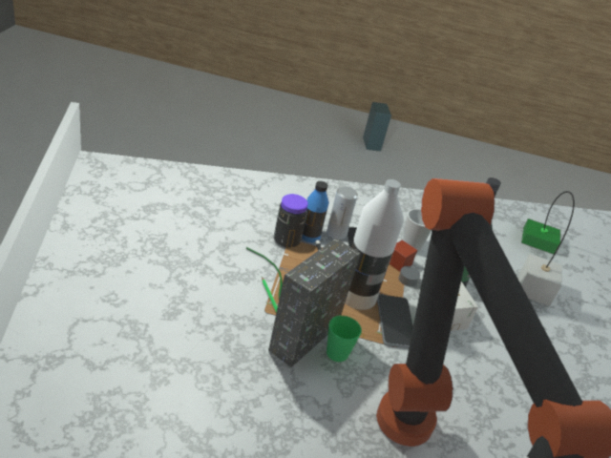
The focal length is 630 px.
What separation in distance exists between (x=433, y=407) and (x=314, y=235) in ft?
1.90

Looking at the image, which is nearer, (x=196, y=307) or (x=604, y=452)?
(x=604, y=452)

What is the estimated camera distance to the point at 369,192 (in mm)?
1791

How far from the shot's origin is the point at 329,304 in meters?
1.23

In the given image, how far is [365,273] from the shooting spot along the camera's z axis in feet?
4.37

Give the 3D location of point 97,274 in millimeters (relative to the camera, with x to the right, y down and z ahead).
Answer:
(-444, 97, 1336)

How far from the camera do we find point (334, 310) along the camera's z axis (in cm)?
126.8

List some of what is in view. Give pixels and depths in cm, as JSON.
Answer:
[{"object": "cup", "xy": [345, 330], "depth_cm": 127.7}, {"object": "cylinder", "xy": [409, 276], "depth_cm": 148.2}, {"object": "bottle", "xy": [316, 213], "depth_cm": 150.2}, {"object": "can", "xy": [342, 213], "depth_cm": 153.0}]

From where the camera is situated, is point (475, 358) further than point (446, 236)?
Yes

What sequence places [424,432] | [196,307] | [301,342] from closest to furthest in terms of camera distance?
1. [424,432]
2. [301,342]
3. [196,307]

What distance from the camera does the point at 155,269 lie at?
137.9 cm

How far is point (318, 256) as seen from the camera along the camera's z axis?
1187 millimetres

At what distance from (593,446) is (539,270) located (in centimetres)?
70.6

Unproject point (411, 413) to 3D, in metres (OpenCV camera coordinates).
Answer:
(0.189, 0.328, 1.110)

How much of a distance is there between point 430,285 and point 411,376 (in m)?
0.17

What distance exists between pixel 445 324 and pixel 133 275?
683mm

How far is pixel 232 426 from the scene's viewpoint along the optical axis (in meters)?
1.10

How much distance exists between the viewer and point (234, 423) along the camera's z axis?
3.631ft
